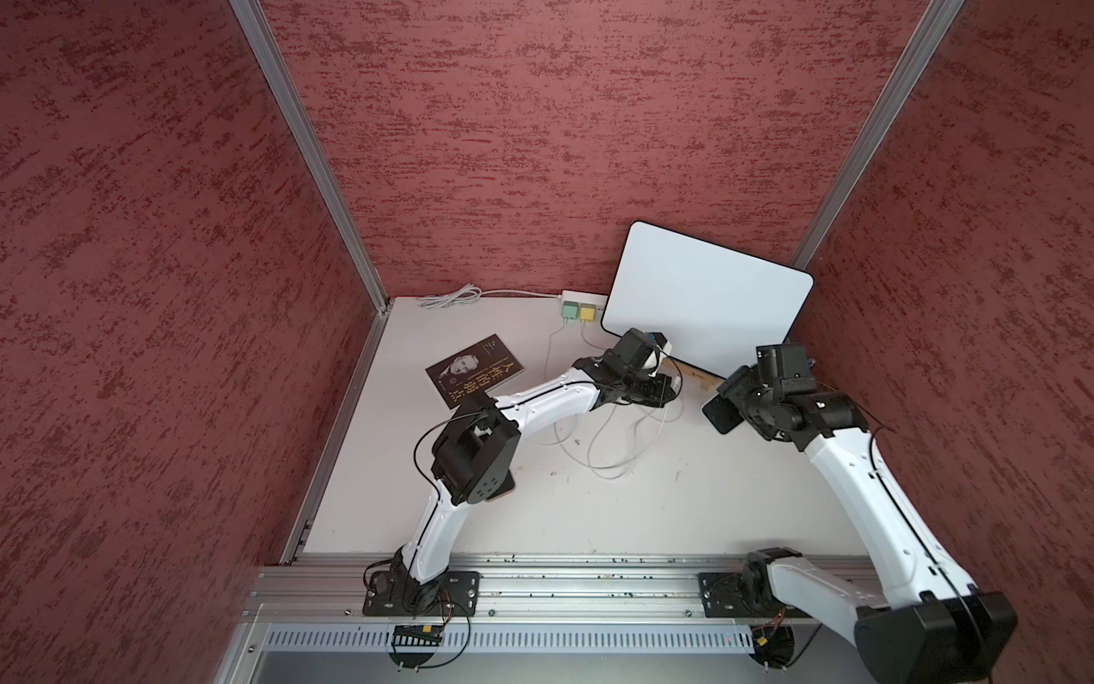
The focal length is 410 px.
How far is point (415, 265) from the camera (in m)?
1.18
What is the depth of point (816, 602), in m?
0.55
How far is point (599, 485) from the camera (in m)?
0.89
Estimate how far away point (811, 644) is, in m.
0.70
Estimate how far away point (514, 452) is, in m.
0.53
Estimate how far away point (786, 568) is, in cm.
62.4
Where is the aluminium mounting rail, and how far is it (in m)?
(362, 589), 0.741 m
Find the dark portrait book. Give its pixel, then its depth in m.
(490, 355), 1.089 m
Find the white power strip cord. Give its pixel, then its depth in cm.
(466, 294), 121.7 cm
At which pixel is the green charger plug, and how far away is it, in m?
(570, 309), 1.182 m
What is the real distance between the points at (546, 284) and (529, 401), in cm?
70.0
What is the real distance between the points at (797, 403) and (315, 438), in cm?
97.4
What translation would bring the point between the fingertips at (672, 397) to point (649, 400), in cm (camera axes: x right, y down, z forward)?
-6.7, -0.6, -8.0
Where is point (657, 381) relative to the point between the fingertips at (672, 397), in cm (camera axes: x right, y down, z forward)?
-5.1, -4.2, -8.1
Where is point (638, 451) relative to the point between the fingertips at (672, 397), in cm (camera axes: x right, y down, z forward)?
-6.2, 12.9, 5.6
